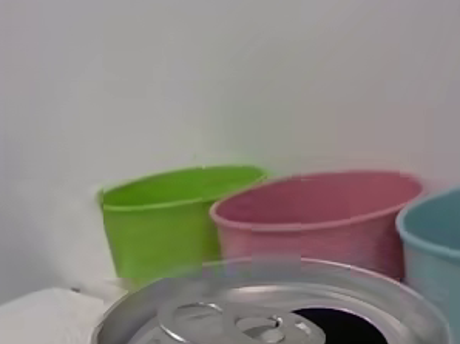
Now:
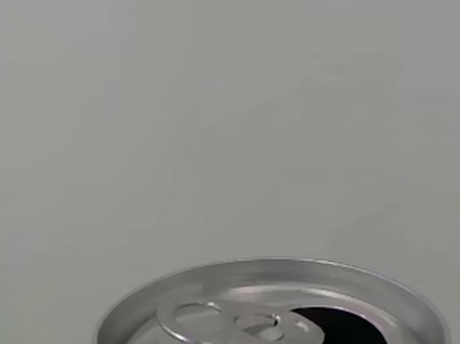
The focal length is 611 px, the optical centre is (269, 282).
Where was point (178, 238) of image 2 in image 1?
[414, 15]
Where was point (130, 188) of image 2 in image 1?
out of view
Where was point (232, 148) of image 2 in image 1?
out of view
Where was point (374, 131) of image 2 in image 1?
out of view
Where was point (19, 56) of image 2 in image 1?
out of view
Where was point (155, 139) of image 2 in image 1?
out of view
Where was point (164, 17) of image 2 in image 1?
out of view
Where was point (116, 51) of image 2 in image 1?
out of view
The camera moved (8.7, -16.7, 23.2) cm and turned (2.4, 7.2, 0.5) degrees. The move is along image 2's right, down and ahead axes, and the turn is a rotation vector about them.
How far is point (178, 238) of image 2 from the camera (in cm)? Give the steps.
Match in image 1: (414, 15)
Lens distortion: small
With the camera's turn undone = (414, 15) rotated by (-2.4, -7.2, -0.5) degrees = (331, 49)
Shift in y = 49 - 238 = -189 px
Pixels from centre = 49 - 282 = -233 px
Depth = (focal length · move down - pixels from centre · move ahead) / shift = (611 · (-16.7) - (-233) · 23.2) / (-189) = (-10203.7 - (-5405.6)) / (-189) = -4798.1 / (-189) = 25.4 cm
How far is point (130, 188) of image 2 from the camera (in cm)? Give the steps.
Match in image 1: out of view, so can't triangulate
Estimated depth ≈ 25.5 cm
